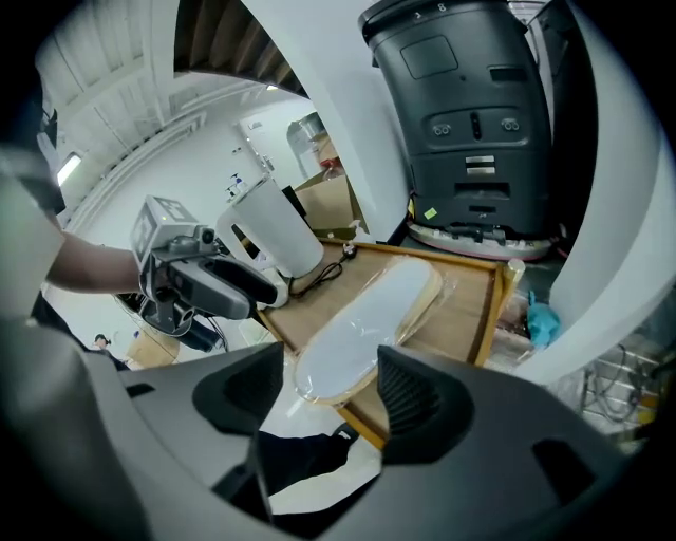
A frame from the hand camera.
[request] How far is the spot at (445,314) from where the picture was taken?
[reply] 0.193 m.
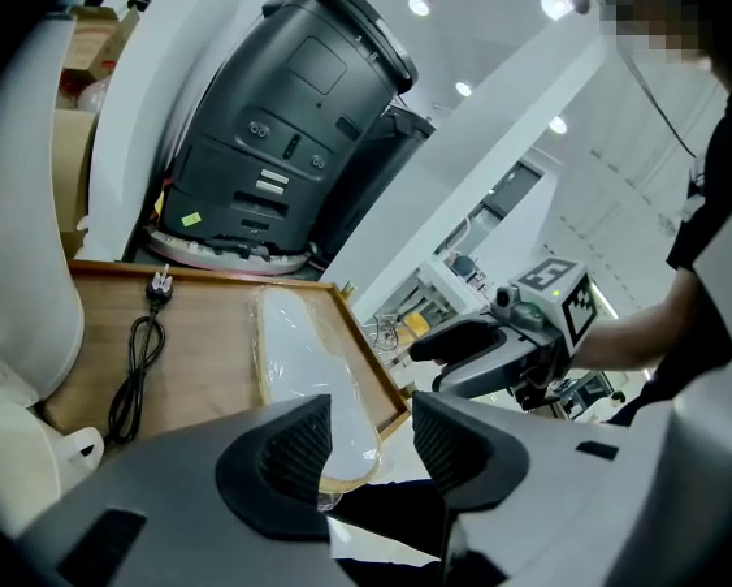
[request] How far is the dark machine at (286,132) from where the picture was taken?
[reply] 0.481 m.
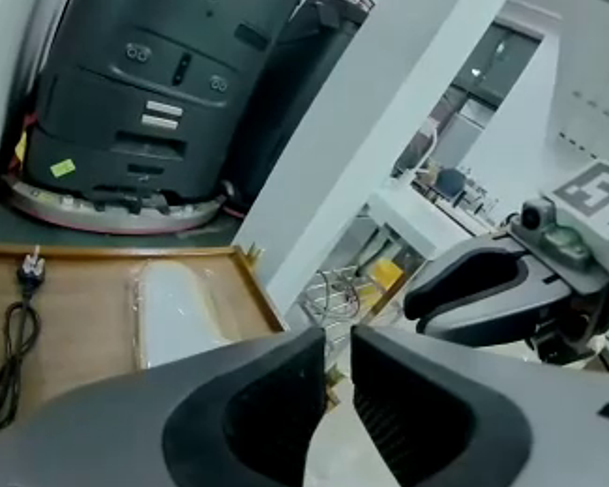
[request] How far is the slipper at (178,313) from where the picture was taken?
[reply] 0.328 m.
